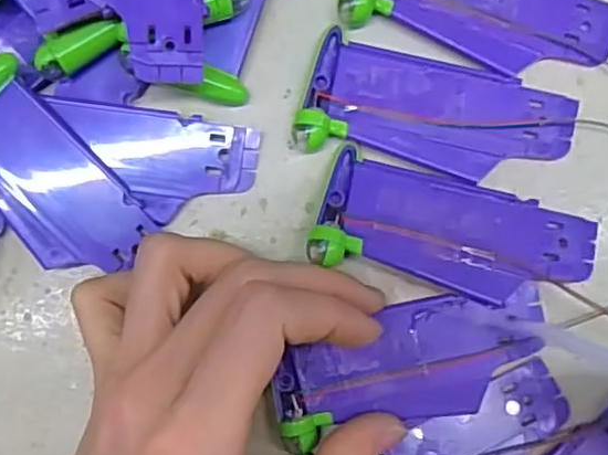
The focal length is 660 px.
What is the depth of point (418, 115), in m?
0.221
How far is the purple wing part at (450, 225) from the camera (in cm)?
21.9
